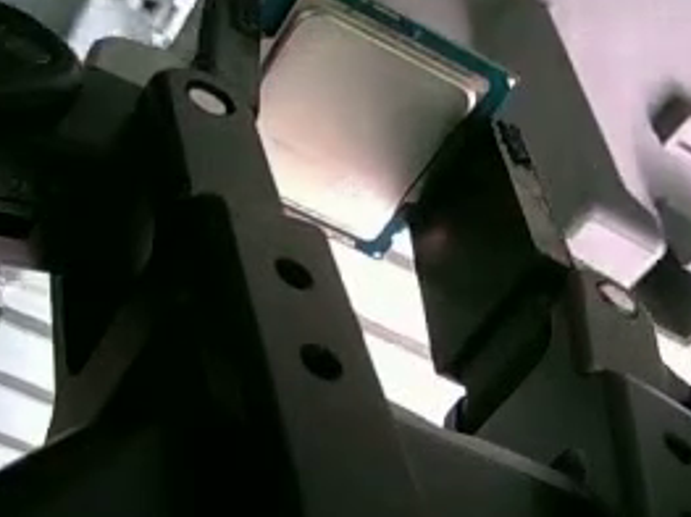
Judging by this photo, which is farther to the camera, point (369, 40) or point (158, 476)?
point (369, 40)

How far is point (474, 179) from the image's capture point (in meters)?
0.148

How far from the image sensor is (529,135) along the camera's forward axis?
12.68 inches

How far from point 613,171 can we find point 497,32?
0.112 meters

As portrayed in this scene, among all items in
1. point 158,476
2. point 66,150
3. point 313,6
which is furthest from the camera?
point 313,6

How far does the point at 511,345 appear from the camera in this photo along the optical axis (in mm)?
129

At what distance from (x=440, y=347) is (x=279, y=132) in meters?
0.038

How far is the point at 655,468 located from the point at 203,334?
41mm

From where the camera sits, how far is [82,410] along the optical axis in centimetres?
10.2

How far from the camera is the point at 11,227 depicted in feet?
0.348

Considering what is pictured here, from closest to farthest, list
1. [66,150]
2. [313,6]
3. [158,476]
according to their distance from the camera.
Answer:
[158,476]
[66,150]
[313,6]

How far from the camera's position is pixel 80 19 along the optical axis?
202 mm

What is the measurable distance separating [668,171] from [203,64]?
341 mm

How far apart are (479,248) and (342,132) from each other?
26 mm

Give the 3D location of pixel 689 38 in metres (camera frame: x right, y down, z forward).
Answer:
(0.129, -0.083, 0.393)

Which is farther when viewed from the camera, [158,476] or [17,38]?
[17,38]

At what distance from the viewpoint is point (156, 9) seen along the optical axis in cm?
20.1

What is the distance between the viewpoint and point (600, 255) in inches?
10.87

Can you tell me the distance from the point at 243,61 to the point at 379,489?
6.8 centimetres

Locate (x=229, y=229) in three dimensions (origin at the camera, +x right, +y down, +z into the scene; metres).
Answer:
(-0.010, -0.003, 0.090)

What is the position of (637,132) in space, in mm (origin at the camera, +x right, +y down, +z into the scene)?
(115, -51, 418)

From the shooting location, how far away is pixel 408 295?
476mm
